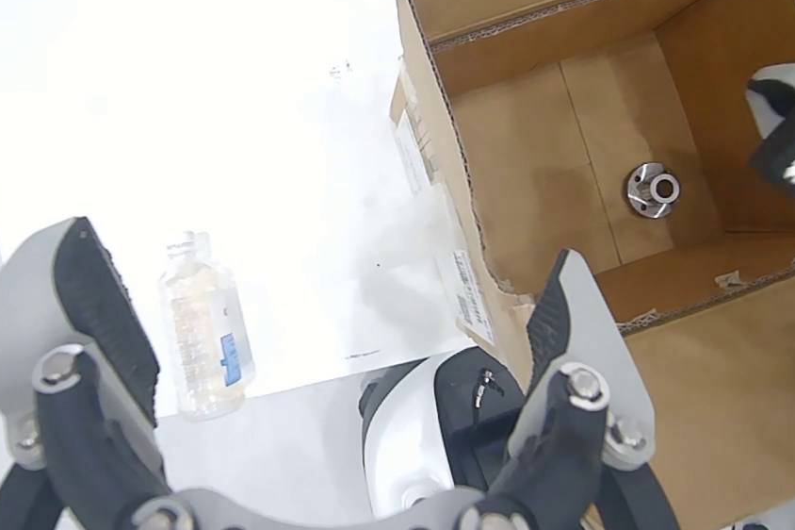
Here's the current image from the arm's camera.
**Question:** If the left and right halves of the photo were swapped, would the round metal flange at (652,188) end up in the left half?
**Answer:** Yes

**Question:** Which vertical rule-of-thirds line is the round metal flange nearer to: right or left?
**Answer:** Right

